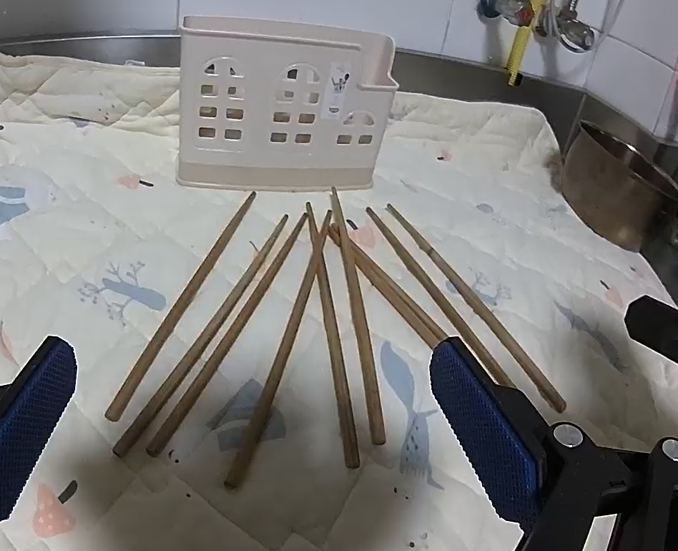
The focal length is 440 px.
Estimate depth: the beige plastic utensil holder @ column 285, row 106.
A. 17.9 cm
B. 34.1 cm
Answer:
B
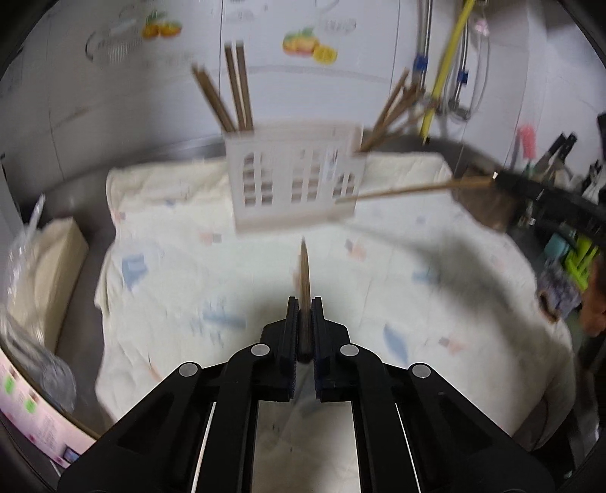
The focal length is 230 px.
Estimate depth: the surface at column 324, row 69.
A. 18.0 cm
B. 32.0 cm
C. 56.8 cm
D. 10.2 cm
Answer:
B
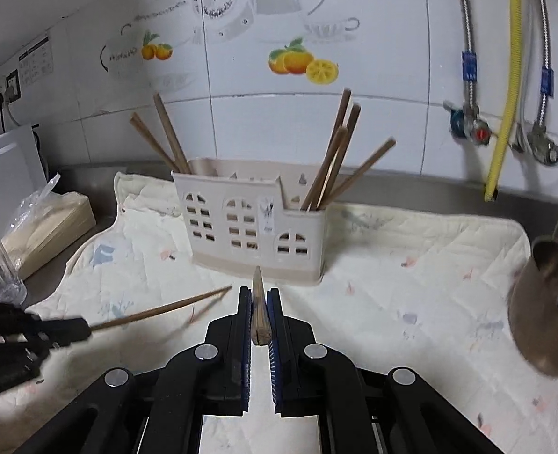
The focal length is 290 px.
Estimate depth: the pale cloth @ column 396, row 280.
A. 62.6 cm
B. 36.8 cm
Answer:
B
